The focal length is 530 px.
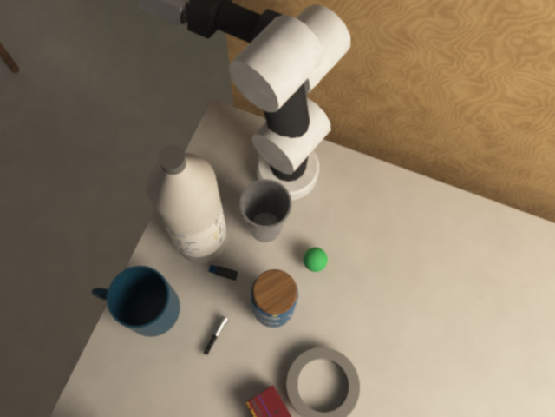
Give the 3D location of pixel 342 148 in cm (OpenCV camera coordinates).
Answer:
(11.5, -10.6, 94.9)

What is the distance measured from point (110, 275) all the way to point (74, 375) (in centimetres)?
76.2

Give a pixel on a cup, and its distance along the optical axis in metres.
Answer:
(265, 208), 0.887 metres

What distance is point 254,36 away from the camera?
701mm

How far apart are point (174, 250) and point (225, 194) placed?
13.0 centimetres

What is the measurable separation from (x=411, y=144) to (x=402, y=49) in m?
0.273

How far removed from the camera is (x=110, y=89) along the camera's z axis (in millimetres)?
1759

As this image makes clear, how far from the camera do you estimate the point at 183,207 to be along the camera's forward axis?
25.29 inches

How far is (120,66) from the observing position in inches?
70.47

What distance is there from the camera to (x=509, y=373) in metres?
0.825

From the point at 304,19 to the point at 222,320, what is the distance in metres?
0.456

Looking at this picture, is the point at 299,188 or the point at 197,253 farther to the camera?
the point at 299,188

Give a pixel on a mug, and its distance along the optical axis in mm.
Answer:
(141, 301), 843 mm

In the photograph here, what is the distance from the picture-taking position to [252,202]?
2.781 ft

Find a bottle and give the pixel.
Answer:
[188, 203]

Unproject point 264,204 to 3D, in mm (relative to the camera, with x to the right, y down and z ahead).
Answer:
(-22, -6, 872)

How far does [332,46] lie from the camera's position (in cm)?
69.2

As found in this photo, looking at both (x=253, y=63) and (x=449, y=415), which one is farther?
(x=449, y=415)

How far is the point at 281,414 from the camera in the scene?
0.759 m

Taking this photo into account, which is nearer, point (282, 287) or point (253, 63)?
point (253, 63)
